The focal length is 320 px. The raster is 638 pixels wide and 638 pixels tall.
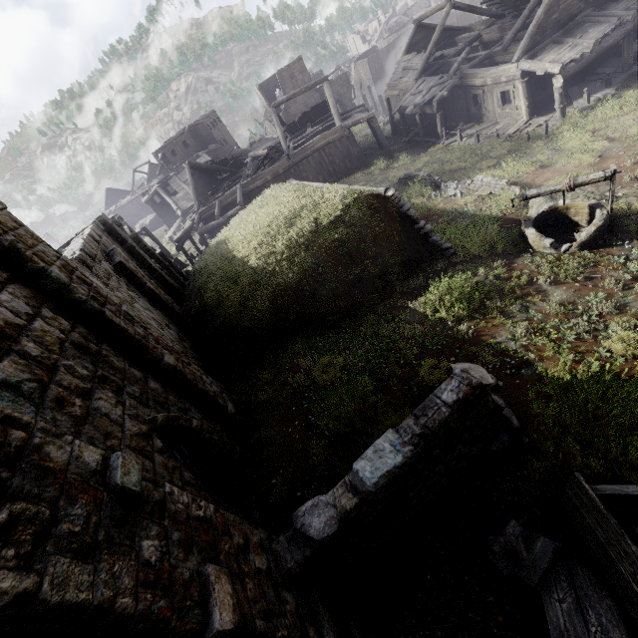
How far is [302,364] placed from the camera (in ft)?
28.3

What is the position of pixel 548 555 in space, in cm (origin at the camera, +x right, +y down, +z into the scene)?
(294, 303, 408)

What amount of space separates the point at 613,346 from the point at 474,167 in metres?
14.5

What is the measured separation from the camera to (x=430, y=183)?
16.8 meters

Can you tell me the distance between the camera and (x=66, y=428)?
3.19m

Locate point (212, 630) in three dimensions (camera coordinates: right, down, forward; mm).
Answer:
(-807, 2369, 2426)

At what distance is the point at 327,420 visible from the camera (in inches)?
286

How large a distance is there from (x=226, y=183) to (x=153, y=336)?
25.0m

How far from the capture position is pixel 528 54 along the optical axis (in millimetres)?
17750

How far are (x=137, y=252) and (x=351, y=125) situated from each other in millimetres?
18156

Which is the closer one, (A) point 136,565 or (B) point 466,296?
(A) point 136,565

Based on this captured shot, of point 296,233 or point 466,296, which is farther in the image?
point 296,233

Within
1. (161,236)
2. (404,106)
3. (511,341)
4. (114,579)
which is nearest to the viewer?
(114,579)

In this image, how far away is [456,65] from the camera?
71.1 ft

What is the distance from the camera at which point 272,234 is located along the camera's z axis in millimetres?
11141

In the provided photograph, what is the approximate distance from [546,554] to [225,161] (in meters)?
34.8

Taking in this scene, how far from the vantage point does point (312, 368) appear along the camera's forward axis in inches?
328

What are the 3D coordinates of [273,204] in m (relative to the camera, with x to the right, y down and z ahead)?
(-1.83, -4.61, 12.88)

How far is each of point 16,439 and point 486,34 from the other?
118 feet

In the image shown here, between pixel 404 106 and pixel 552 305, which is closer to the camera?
pixel 552 305

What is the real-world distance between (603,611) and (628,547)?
0.80 metres

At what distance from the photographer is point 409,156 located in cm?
2320

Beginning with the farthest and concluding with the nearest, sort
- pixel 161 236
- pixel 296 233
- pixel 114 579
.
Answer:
pixel 161 236 → pixel 296 233 → pixel 114 579
